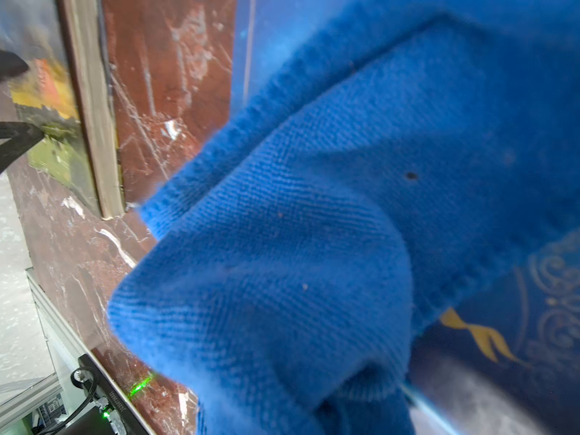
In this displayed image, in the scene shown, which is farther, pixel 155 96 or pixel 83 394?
pixel 83 394

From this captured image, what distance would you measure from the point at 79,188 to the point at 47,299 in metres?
0.42

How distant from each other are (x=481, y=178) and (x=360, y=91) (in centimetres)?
3.8

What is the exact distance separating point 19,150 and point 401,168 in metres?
0.27

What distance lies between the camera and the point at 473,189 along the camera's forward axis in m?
0.06

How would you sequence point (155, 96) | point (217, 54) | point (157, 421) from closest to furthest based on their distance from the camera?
point (217, 54), point (155, 96), point (157, 421)

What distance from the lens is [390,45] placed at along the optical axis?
0.06 meters

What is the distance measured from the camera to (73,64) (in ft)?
0.49

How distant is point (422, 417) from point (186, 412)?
0.762 ft

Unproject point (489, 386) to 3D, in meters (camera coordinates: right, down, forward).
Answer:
(0.064, 0.050, 0.078)

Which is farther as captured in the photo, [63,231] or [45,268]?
[45,268]

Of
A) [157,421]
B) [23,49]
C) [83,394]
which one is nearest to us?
[23,49]

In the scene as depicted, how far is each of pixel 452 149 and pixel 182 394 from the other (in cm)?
28.0

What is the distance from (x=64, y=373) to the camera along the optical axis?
1.699ft

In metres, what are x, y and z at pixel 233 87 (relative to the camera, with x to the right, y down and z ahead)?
(-0.025, -0.053, 0.107)

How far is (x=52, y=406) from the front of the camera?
57.2 centimetres

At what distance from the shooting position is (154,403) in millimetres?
279

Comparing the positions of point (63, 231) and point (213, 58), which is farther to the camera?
point (63, 231)

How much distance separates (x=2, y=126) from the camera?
0.622 ft

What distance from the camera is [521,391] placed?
7.3 cm

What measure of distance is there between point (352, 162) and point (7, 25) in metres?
0.29

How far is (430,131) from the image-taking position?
61 mm

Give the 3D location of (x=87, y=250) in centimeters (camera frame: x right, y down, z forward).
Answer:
(-22.3, 3.4, 26.9)
